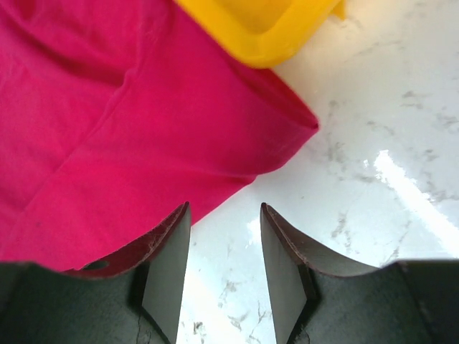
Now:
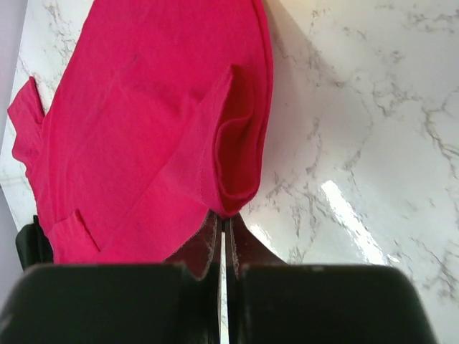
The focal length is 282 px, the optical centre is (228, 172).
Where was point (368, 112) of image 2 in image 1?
[403, 209]
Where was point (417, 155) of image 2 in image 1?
out of view
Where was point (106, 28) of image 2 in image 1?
[41, 92]
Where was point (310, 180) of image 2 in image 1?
hidden
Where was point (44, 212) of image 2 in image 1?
out of view
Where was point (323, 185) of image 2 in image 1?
hidden
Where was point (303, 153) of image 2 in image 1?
hidden
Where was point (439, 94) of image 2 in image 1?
out of view
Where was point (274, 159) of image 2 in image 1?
hidden
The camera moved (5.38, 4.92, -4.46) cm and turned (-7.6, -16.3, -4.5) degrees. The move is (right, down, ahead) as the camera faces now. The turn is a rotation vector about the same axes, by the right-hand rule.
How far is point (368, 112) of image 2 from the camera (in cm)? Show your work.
In image 1: (403, 209)
Lens distortion: small
Without the rotation = (403, 209) rotated by (7.6, 16.3, 4.5) degrees = (535, 197)
Shift in x = 535 − 368 = 167 px
Pixels from centre = 535 − 228 = 307 px
Depth = (focal length × move right − pixels from centre × move ahead) ÷ shift = (282 × 5.38 − 307 × (-4.46)) ÷ 167 = (1517.16 − (-1369.22)) ÷ 167 = 2886.38 ÷ 167 = 17.3 cm
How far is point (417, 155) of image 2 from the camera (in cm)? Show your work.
In image 1: out of view, so can't triangulate
Estimated depth ≈ 16.0 cm
